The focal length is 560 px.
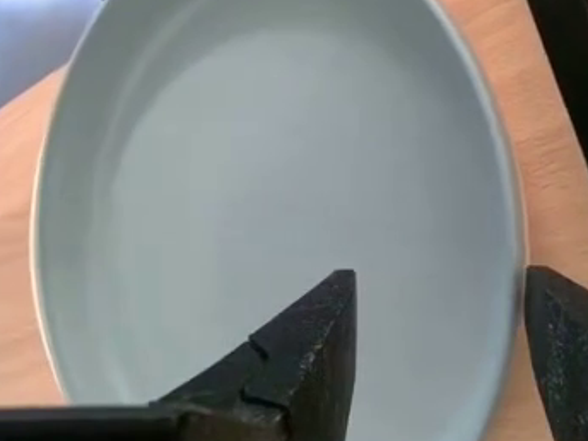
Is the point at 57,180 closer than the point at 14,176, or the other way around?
the point at 57,180

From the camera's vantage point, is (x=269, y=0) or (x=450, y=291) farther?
(x=269, y=0)

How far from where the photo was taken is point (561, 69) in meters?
0.108

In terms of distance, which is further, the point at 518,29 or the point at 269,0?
the point at 269,0

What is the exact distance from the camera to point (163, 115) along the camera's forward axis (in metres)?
0.208

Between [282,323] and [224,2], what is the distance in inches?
5.30

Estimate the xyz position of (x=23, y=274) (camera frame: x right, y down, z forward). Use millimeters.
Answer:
(-119, 24, 271)

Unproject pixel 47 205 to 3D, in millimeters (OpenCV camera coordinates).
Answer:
(-88, -6, 218)

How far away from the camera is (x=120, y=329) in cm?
21.9

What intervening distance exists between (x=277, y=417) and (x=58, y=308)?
0.181 metres

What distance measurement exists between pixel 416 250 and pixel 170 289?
9.9 centimetres

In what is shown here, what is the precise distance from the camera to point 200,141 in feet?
0.654

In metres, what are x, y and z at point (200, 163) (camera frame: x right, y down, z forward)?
(-0.031, -0.020, 0.200)

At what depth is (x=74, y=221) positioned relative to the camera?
0.224 metres

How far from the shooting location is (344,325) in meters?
0.085

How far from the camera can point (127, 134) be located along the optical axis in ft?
0.716

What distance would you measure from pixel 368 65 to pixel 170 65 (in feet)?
0.265

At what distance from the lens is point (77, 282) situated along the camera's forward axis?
223 millimetres

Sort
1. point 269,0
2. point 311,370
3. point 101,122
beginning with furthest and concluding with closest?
point 101,122, point 269,0, point 311,370

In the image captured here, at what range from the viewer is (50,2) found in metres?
2.054

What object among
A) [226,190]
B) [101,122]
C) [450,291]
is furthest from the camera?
[101,122]

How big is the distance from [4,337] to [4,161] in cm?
8.1

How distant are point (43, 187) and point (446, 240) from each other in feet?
0.496
